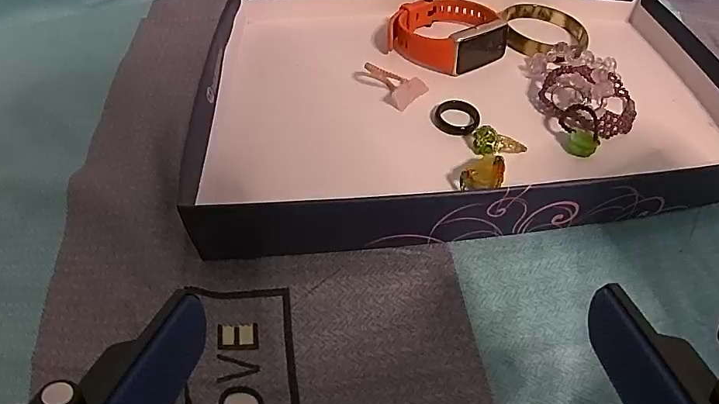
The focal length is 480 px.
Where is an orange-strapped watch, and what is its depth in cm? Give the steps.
Location: (475, 46)
Endpoints: (392, 16), (504, 52)
Apparent size = √((504 - 392)² + (52 - 16)²) = 118 px
Physical size ≈ 6.9 cm
Distance = focal length · physical size / apparent size = 480 · 6.9 / 118 = 28.1 cm
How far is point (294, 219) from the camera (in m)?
0.160
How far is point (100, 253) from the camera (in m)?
0.166
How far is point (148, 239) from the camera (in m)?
0.174
